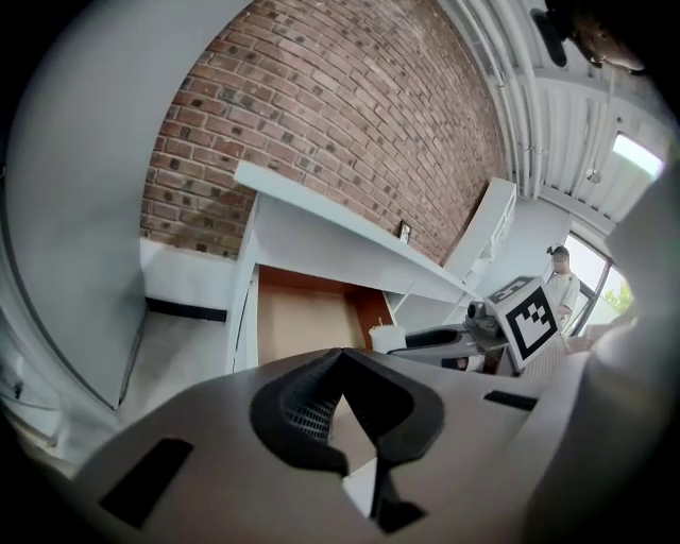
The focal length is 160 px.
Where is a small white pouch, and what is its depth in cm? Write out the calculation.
Location: (386, 338)
Edges: (371, 340), (405, 334)
Apparent span = sqrt((405 - 371)**2 + (340 - 334)**2) = 35 px
Real span ~ 4.1 cm
Depth = focal length * real span / apparent span = 160 * 4.1 / 35 = 18.7 cm
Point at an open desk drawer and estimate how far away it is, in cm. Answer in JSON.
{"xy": [303, 324], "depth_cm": 31.4}
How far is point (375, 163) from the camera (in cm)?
67.9
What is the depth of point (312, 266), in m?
0.198
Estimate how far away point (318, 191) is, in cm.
65.1
